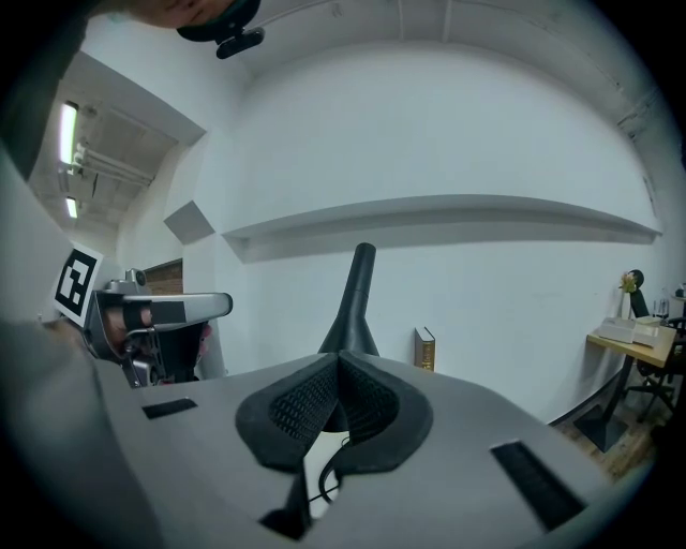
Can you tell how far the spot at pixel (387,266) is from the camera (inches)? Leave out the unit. 27.1
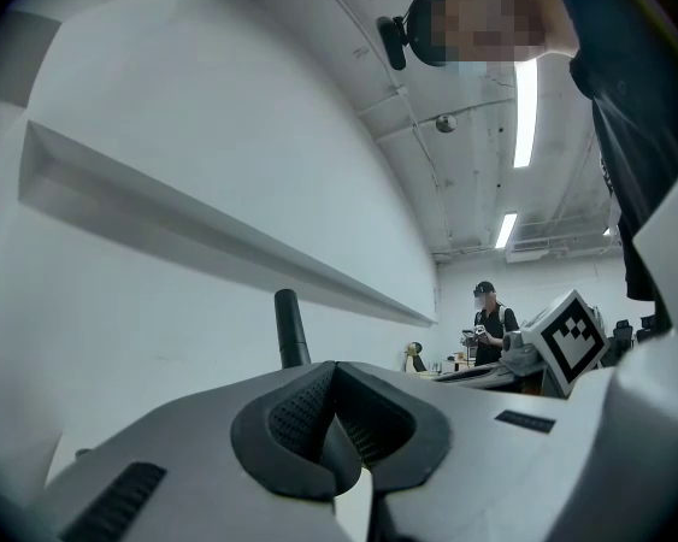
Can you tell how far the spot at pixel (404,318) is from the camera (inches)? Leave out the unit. 85.1
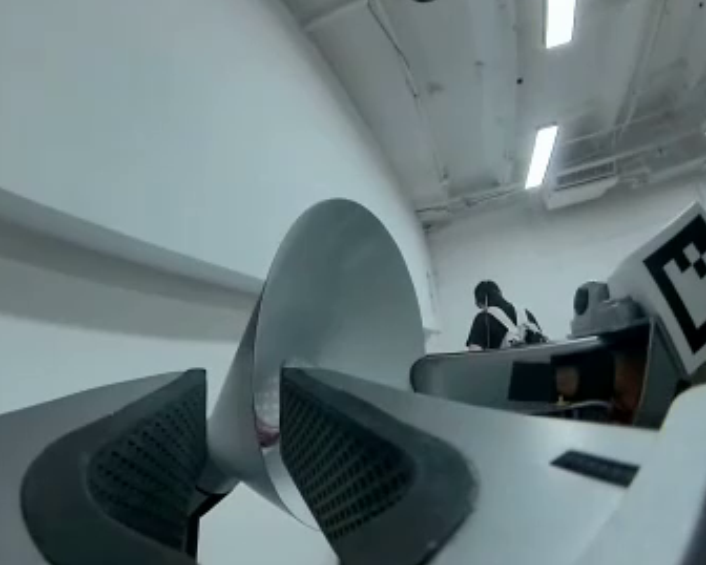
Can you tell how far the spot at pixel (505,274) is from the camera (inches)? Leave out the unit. 170.3
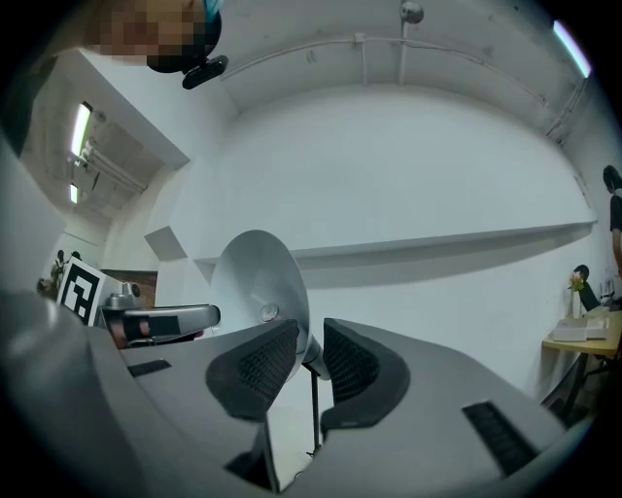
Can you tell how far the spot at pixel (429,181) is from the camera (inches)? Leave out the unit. 21.0
